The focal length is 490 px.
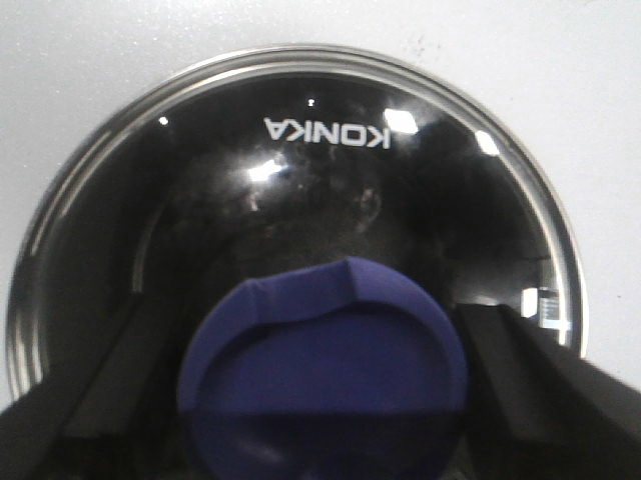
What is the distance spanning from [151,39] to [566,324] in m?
0.20

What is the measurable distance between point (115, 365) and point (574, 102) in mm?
239

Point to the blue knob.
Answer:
[326, 371]

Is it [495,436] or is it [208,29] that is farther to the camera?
[208,29]

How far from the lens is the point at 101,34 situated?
0.22 m

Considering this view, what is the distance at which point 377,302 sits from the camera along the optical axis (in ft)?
0.30

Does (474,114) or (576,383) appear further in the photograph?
(474,114)

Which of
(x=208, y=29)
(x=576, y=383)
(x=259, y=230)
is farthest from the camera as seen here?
(x=208, y=29)

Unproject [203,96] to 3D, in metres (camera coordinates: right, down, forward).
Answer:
(-0.035, -0.036, 0.145)

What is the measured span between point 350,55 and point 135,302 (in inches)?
3.71

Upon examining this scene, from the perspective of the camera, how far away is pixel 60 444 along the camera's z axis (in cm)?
6.7

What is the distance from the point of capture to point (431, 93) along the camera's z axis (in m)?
0.15

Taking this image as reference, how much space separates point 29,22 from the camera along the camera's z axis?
221mm

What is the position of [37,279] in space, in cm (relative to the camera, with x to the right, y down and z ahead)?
(-8.1, 1.8, 14.2)

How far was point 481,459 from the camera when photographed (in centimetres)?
8.7

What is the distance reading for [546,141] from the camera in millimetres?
243

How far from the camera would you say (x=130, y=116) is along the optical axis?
0.14 m

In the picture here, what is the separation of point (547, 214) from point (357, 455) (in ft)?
0.31
